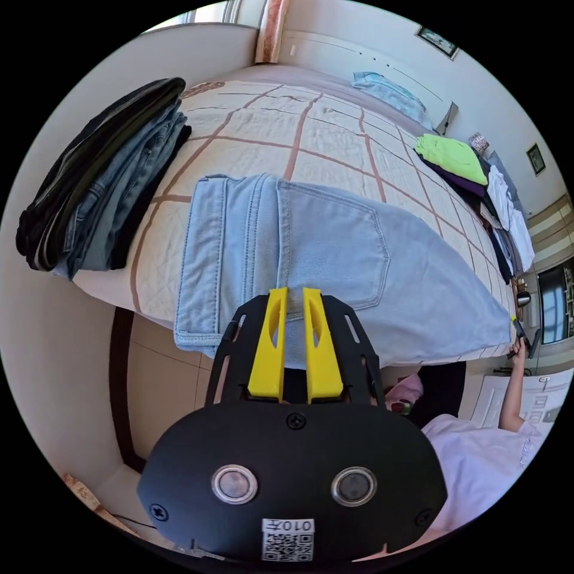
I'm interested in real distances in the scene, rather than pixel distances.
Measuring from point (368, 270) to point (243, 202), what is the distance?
19.8cm

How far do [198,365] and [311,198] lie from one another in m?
0.959

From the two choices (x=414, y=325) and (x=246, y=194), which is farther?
(x=414, y=325)

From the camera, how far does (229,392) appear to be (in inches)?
2.37

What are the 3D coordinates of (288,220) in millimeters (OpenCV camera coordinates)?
(-1, -94, 203)

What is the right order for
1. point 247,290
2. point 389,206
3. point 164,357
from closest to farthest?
point 247,290 < point 389,206 < point 164,357

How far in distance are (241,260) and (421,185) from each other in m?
0.609

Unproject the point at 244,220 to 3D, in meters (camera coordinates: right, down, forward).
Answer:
(-0.058, -0.094, 0.198)

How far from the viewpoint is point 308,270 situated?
20.5 cm

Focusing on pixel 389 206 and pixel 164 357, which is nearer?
pixel 389 206

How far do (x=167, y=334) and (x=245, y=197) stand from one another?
37.76 inches

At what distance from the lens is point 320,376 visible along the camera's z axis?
0.221ft

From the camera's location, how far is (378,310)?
227 millimetres

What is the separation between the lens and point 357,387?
61 millimetres

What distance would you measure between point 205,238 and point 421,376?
100.9 cm

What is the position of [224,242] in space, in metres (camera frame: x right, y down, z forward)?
(-0.082, -0.065, 0.198)

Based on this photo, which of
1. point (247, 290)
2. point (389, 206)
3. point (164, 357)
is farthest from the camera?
point (164, 357)

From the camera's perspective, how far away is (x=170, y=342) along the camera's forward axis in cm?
80.0

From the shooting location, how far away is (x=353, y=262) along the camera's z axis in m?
0.221

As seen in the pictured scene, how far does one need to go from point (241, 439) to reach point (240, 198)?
0.244 m

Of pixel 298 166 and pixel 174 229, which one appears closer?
pixel 174 229

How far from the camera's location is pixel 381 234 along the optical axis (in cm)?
23.4

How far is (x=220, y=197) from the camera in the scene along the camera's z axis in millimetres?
200
